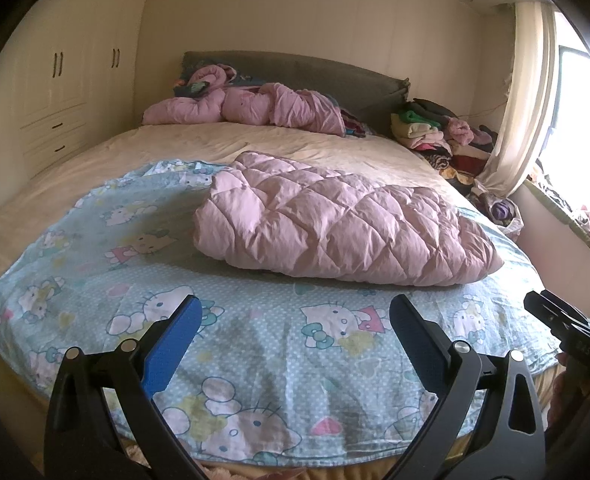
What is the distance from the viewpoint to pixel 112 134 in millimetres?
1693

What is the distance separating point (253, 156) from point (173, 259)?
0.263m

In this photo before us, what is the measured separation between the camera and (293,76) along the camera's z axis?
1676mm

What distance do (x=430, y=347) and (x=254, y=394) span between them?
0.625ft

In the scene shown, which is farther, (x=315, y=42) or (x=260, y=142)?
(x=315, y=42)

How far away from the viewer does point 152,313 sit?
229 millimetres

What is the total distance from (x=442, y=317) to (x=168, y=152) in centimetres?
96.8

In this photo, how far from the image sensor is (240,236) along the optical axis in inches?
10.69

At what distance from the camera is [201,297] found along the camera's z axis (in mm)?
273

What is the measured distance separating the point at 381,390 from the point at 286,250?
0.669ft

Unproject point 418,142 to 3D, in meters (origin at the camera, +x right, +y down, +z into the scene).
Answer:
(0.967, -0.755, 1.504)

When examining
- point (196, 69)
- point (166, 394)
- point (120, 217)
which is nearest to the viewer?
point (166, 394)

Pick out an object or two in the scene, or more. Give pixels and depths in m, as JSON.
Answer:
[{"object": "cartoon-cat sheet", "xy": [256, 344], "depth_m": 0.236}, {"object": "bed", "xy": [256, 142], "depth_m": 0.948}]

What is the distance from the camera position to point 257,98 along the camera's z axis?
1258mm

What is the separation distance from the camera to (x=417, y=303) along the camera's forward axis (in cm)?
32.3

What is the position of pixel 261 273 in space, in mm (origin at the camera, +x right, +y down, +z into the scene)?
(-49, 48, 332)

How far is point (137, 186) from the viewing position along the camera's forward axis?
48.6cm

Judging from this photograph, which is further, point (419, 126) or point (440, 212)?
point (419, 126)
